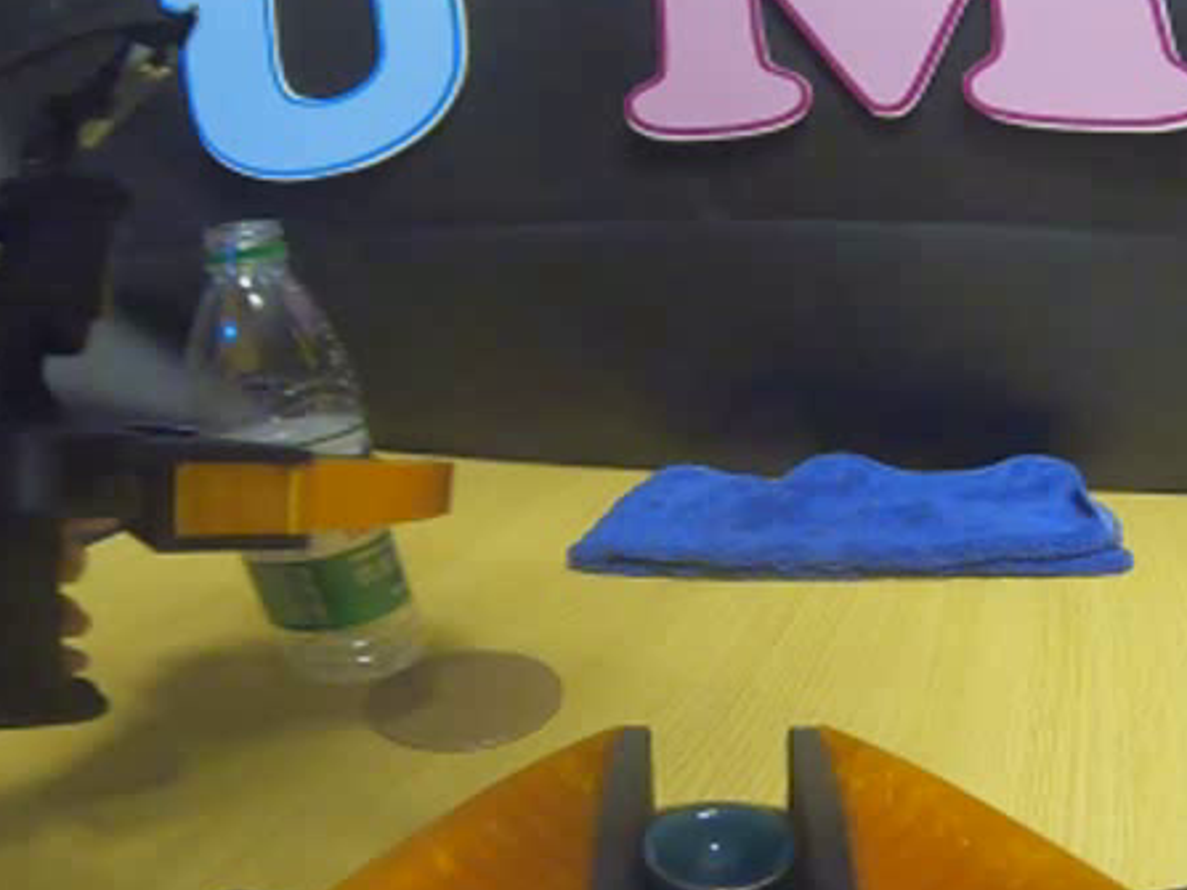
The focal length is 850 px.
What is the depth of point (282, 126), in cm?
61.3
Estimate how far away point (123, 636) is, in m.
0.473
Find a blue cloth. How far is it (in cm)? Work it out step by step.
Position in the image: (832, 522)
Edge pixels: (604, 516), (1113, 516)
Span in the image = 1113 - 604 = 509 px
Physical span ≈ 35.6 cm
Depth = focal length * physical span / span in the image = 850 * 35.6 / 509 = 59.4 cm
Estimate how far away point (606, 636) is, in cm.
47.7
